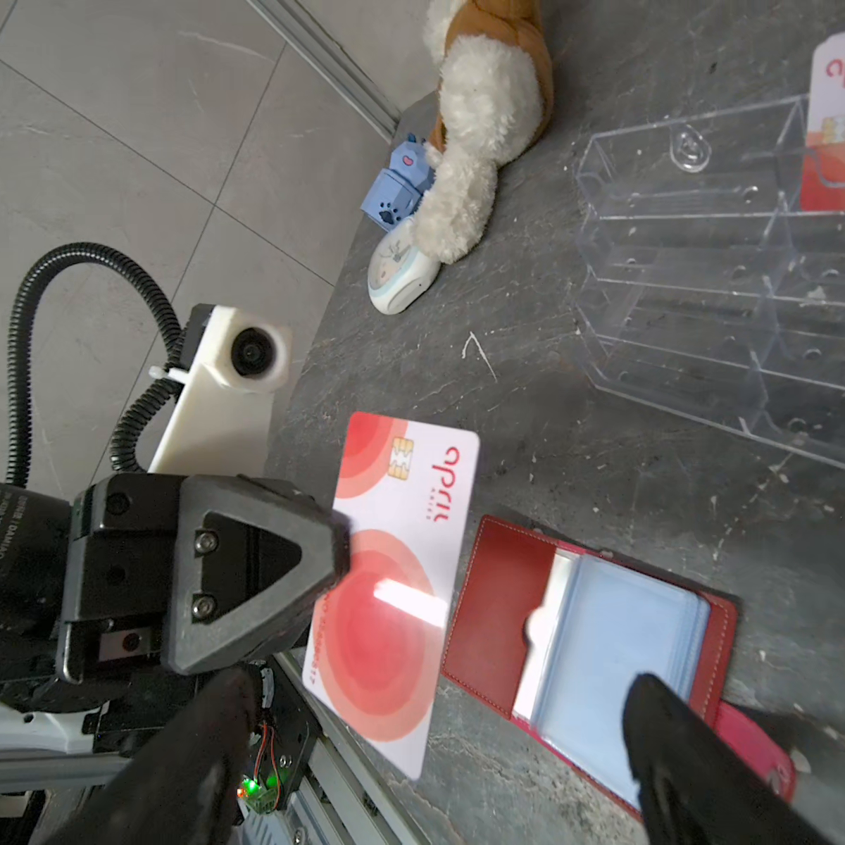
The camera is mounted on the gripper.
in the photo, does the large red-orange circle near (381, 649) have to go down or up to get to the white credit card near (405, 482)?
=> up
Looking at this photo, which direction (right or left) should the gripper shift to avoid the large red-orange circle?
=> right
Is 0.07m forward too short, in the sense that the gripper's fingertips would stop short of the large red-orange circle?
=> nope
